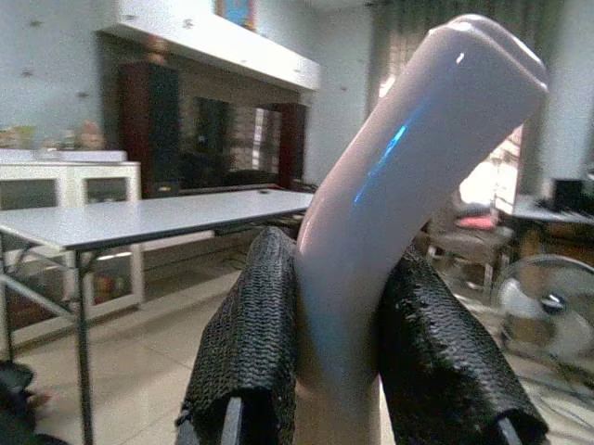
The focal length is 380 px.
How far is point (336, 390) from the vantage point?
0.078 meters

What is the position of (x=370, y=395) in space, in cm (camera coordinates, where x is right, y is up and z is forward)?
(1.5, -3.8, 8.0)

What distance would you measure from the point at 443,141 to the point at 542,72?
0.076 feet

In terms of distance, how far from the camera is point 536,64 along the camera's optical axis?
0.070 meters

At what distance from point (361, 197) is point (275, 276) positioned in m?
0.023

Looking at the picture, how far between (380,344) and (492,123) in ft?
0.153

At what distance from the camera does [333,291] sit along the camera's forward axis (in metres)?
0.073

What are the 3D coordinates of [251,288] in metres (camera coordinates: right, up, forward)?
(-0.009, -0.013, 0.071)

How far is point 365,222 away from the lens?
7.1 cm

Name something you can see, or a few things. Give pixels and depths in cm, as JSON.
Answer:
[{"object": "dustpan handle", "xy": [409, 167], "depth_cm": 6.9}]

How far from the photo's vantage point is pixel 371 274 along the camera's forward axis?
0.236 ft

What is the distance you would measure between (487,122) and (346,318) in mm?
45

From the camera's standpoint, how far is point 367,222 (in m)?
0.071

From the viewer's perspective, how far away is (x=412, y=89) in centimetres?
7.0

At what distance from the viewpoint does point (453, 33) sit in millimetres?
68
